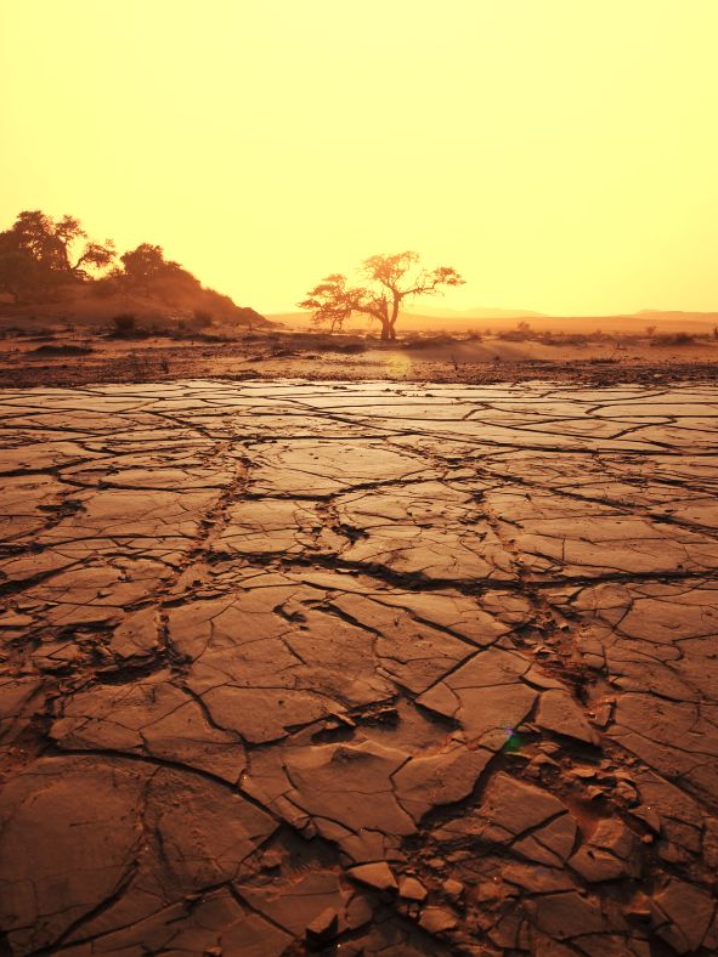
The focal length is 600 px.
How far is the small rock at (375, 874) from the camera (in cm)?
105.0
